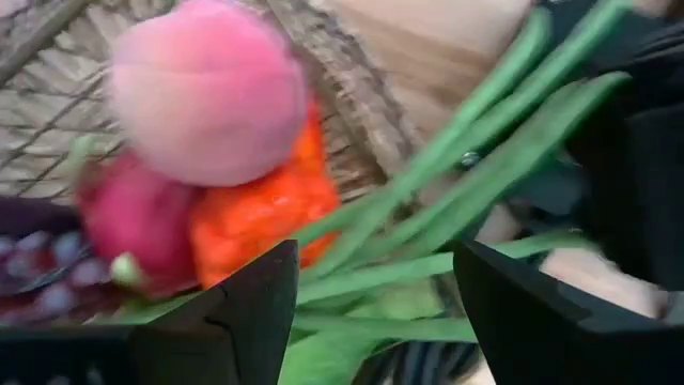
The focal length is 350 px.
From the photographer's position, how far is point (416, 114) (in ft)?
0.818

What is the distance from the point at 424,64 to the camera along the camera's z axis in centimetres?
23.8

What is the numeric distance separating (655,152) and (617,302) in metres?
0.236

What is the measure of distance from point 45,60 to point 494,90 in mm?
337

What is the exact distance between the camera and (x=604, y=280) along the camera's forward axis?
10.61 inches

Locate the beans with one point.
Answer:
(464,185)

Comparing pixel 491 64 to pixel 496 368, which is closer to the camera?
pixel 496 368

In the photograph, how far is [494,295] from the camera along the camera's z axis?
0.267 ft

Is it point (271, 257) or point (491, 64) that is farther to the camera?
point (491, 64)

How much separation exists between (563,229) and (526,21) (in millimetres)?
142

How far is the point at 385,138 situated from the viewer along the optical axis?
257 millimetres

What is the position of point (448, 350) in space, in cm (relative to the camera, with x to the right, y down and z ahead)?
(6.8, 10.8, 23.6)

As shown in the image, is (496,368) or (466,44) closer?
(496,368)

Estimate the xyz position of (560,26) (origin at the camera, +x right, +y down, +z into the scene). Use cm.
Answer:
(12.7, -10.0, 20.5)

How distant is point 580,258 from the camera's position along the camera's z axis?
26.5cm

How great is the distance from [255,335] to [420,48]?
0.721 feet

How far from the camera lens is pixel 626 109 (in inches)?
4.16

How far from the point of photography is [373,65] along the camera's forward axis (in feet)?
0.795
